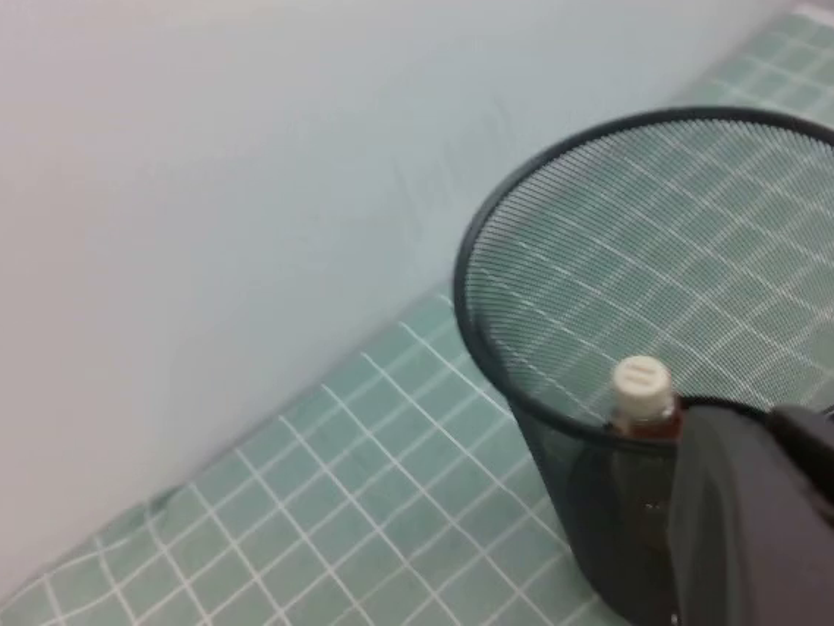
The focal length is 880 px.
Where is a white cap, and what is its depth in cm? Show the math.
Location: (639, 377)
Edges: (639, 357), (645, 417)
Size in the image = √((645 − 639)² + (417 − 357)²) = 60 px
Physical size ≈ 3.4 cm
Depth = focal length × physical size / size in the image = 880 × 3.4 / 60 = 49.9 cm
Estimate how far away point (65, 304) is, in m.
0.621
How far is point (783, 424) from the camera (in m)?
0.105
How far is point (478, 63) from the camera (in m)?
0.735
